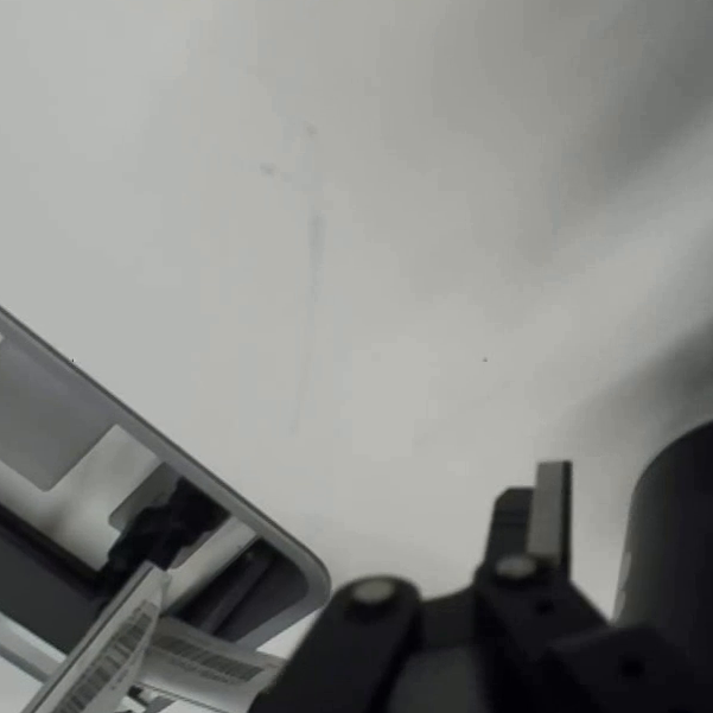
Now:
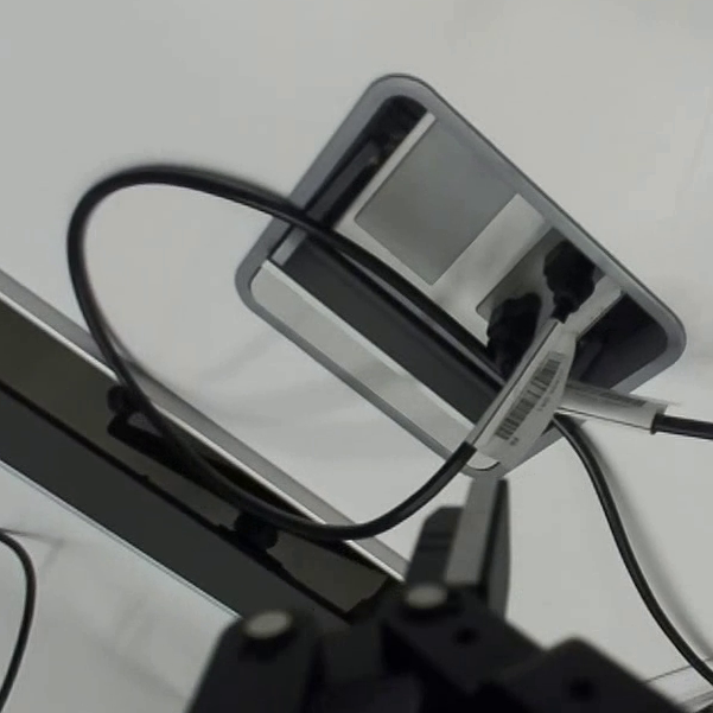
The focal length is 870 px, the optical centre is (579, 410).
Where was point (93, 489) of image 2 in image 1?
out of view
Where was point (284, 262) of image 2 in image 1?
out of view
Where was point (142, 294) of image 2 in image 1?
out of view
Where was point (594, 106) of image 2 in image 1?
[176, 317]
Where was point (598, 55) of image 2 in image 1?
[169, 260]
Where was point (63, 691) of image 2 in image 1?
out of view
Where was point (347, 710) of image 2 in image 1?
on the gripper
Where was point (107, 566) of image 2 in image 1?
out of view
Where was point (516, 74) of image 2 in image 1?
[74, 274]
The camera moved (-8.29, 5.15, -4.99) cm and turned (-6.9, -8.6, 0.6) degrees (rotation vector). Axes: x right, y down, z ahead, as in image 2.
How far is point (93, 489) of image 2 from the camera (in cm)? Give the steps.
Same point in image 1: out of view, so can't triangulate
Depth ~ 56.5 cm
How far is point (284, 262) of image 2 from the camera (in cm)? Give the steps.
Same point in image 1: out of view, so can't triangulate
Depth ~ 38.9 cm
